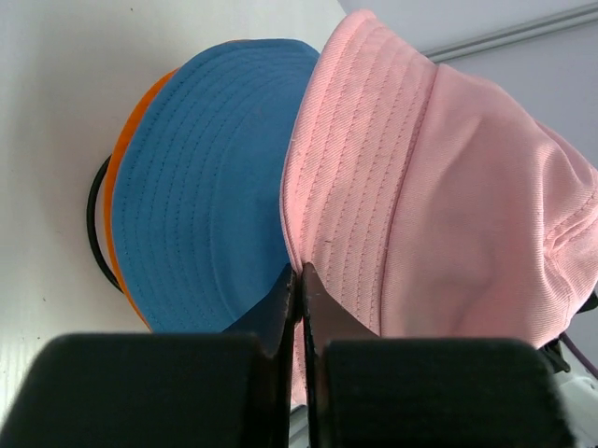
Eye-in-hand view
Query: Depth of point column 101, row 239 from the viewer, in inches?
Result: The camera is 10.2 inches from point column 101, row 239.
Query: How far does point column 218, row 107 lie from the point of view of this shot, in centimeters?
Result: It's about 18.3 centimeters away.
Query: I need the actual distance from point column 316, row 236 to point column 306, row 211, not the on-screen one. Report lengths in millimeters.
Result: That's roughly 11 millimeters.
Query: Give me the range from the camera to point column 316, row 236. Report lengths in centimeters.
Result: 14.4 centimeters.
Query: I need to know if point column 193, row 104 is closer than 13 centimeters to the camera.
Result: no
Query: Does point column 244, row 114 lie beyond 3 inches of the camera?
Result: yes
